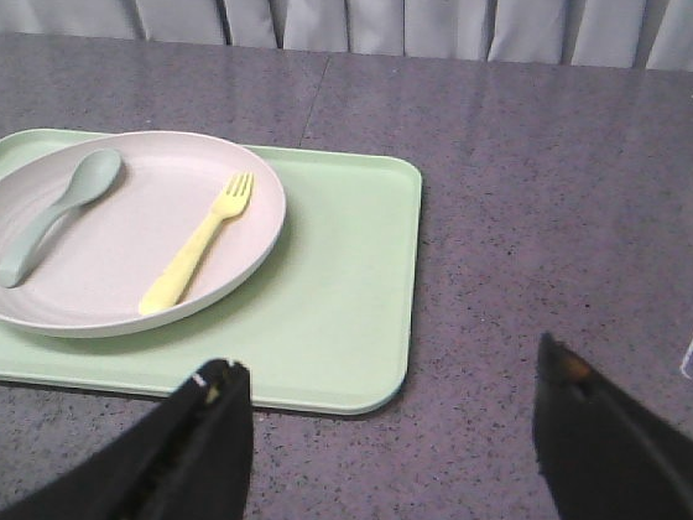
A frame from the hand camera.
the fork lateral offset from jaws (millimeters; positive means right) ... -149
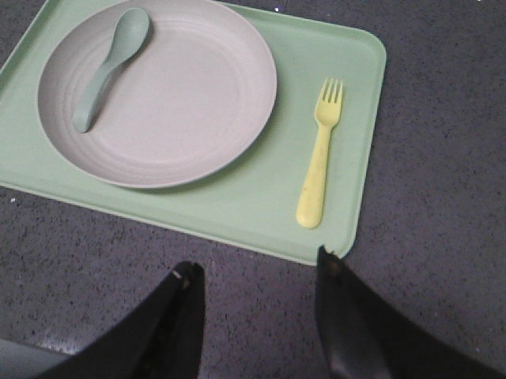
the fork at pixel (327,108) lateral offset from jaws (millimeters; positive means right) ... 72
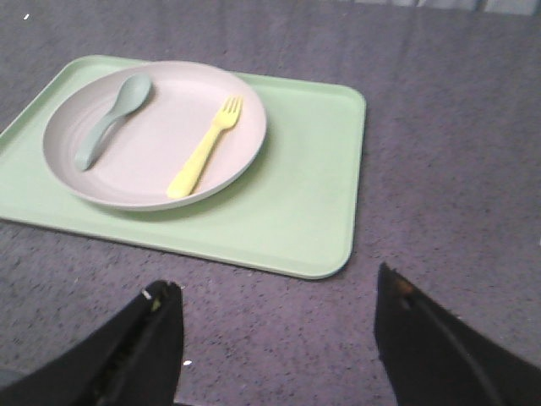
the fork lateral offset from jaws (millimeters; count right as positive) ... -88
